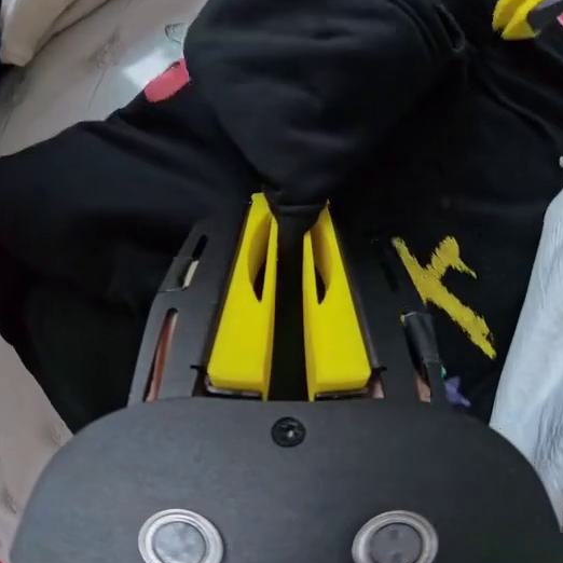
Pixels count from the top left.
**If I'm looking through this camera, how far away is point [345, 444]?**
54 millimeters.

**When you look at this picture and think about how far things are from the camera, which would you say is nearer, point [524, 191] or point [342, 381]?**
Point [342, 381].

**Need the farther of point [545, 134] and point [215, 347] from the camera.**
Point [545, 134].

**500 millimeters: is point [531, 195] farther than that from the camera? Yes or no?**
No.

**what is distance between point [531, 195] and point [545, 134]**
71 millimeters.

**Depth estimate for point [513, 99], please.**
197 millimeters.

